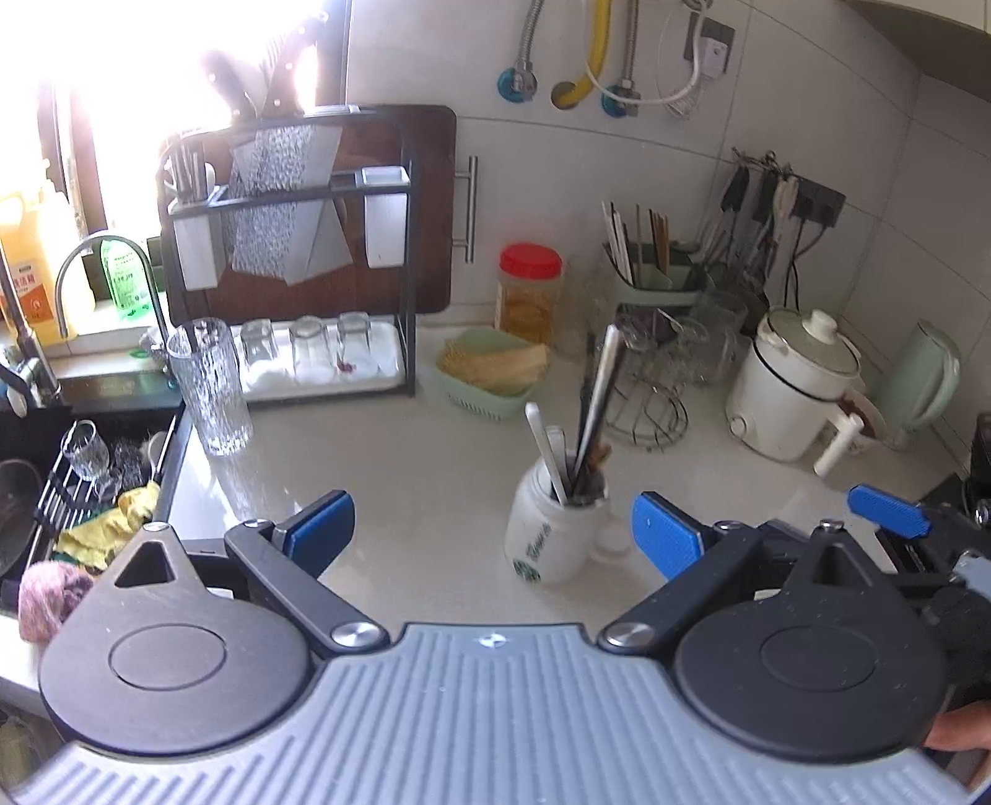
Q1. If the gripper always grabs whichever remaining object is closest to the camera, would it grab the red-lidded jar earlier than the white mug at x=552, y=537?
A1. no

Q2. A rangefinder aimed at the red-lidded jar accidentally measured the white mug instead. Is the resulting reading for the red-lidded jar too high or too low?
A2. too low

Q3. With a dark bar growing down from the image's top, would the white mug stay uncovered longer than the red-lidded jar?
A3. yes

